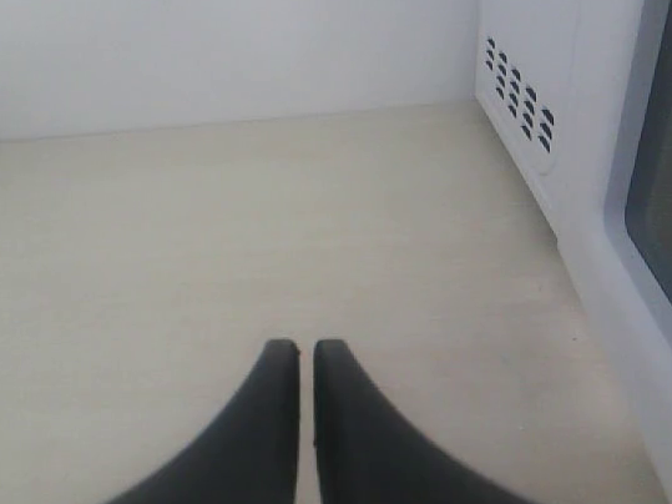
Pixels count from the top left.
<question>Which of pixel (500, 402) and pixel (161, 328) is at the greater distance from the camera?</question>
<answer>pixel (161, 328)</answer>
<question>Which of pixel (228, 147) and pixel (303, 283) is at the greater distance from the camera?</question>
<answer>pixel (228, 147)</answer>
<question>Which of pixel (336, 170) and pixel (566, 351) is at the greater distance from the camera?</question>
<answer>pixel (336, 170)</answer>
<question>Compute the norm of the vector from pixel (566, 351) to pixel (569, 105). [inches] Number only.</question>
<answer>5.8</answer>
<question>What is the distance between the camera and pixel (569, 105) in inches? Number only.</question>
<answer>14.9</answer>
